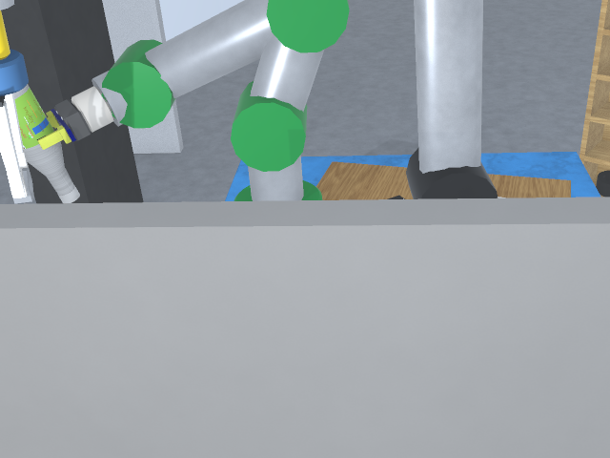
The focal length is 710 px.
real distance the point at (40, 63) to the point at (569, 433) ... 65.8 in
depth at the point at (599, 445) ... 12.3 in
the point at (415, 194) distance from viewpoint ... 33.9 in
